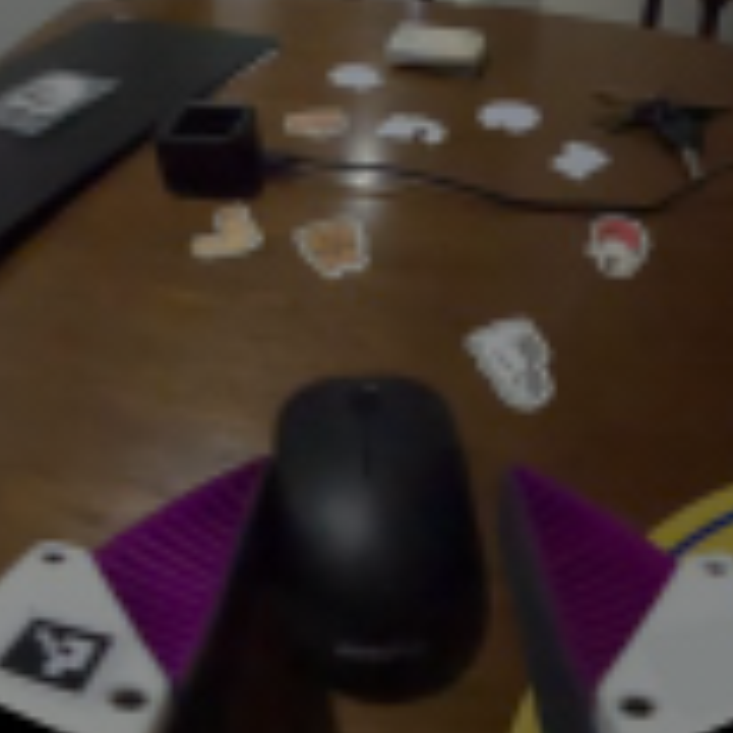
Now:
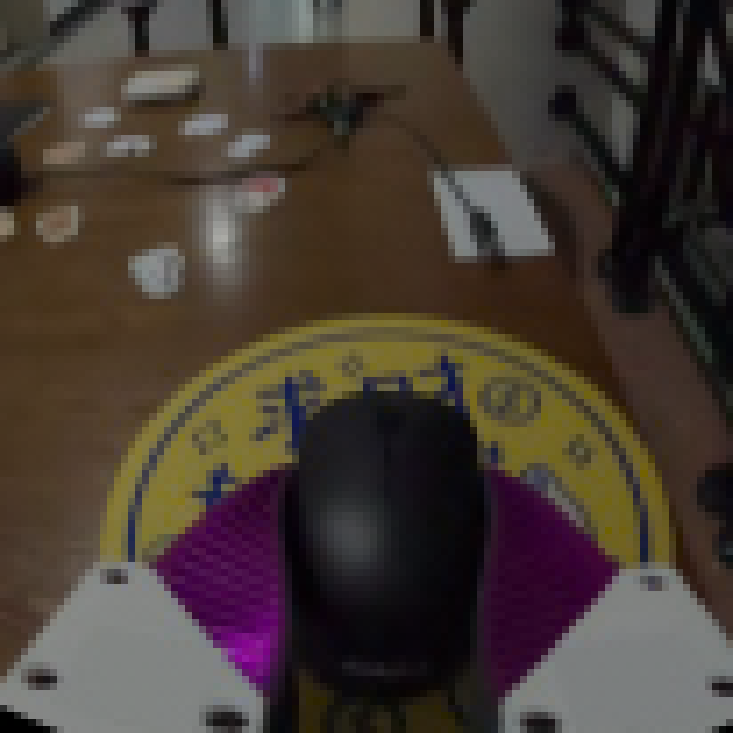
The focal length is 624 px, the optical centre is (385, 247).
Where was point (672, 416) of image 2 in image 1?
out of view
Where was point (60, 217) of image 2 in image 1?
[335, 234]
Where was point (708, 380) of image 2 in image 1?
out of view
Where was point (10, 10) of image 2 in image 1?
out of view
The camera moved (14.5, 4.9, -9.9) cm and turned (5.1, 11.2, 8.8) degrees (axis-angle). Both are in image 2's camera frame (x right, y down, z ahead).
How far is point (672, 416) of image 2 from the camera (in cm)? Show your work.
Match in image 1: out of view, so can't triangulate
Estimated depth ≈ 96.7 cm
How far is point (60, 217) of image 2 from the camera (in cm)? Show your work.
Match in image 1: (335, 234)
Lens distortion: too large to triangulate
Estimated depth ≈ 39.6 cm
